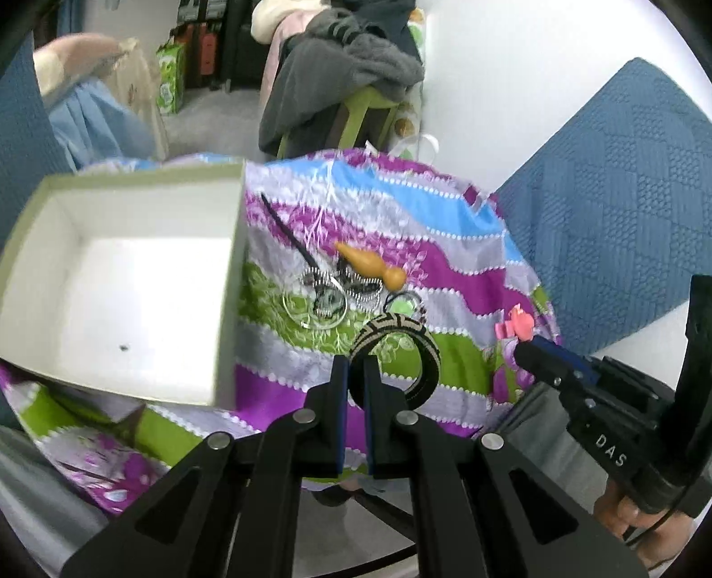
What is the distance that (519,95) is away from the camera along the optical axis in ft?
1.338

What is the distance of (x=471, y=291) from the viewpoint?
35.7 cm

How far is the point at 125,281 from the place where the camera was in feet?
0.706

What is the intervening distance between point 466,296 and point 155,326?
36.5 centimetres

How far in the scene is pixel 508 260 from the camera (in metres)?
0.407

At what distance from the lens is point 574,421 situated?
92 mm

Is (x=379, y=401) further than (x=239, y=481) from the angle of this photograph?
Yes

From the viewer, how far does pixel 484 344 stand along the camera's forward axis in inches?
12.26

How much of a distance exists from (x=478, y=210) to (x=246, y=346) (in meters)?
0.380

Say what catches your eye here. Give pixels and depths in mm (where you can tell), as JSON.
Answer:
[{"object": "open white box", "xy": [132, 284], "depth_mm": 217}, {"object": "black-and-cream patterned bangle", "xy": [398, 340]}, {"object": "colourful striped cloth", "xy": [447, 248]}, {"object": "black hair stick", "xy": [297, 242], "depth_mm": 291}]

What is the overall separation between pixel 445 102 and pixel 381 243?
2.062 ft

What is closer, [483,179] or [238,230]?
[238,230]

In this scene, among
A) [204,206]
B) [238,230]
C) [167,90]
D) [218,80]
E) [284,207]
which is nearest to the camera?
[238,230]

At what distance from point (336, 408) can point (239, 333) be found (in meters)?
0.156

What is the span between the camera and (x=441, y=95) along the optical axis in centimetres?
65.7

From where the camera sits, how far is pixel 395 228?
348 millimetres

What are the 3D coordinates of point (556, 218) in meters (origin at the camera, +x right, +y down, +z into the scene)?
(0.331, -0.118, 0.358)

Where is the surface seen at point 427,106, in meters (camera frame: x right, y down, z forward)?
(0.233, -0.588, 0.730)
